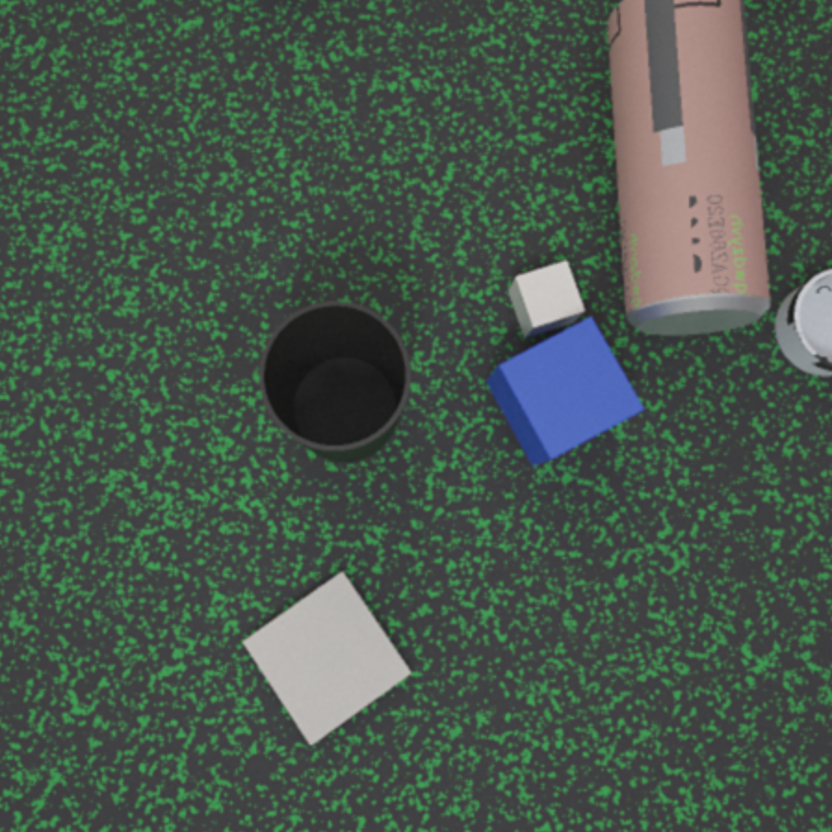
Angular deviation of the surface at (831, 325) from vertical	90°
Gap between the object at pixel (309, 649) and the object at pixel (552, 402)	9 centimeters
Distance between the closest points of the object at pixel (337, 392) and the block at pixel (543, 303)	6 centimeters
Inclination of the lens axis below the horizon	83°
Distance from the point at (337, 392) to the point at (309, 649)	10 centimeters
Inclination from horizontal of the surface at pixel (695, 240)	18°
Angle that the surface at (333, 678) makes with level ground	0°
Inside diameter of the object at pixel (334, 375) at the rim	5 centimeters
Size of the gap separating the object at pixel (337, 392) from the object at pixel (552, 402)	4 centimeters
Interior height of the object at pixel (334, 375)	8 centimeters
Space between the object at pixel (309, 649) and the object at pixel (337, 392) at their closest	4 centimeters
